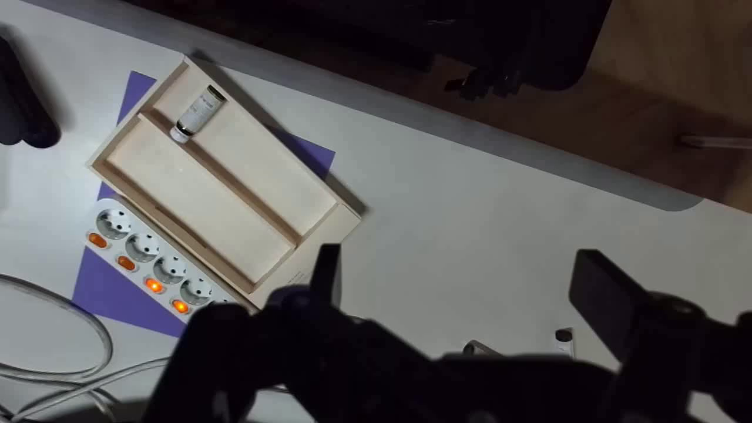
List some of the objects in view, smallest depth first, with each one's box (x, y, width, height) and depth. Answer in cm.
- black plastic object: [0, 36, 61, 112], 48.1 cm
- small white tube: [170, 85, 56, 59], 50.9 cm
- white power strip: [83, 199, 166, 124], 53.4 cm
- wooden tray: [89, 58, 271, 249], 54.9 cm
- purple paper sheet: [73, 71, 262, 266], 58.2 cm
- small white tube: [553, 328, 22, 31], 65.8 cm

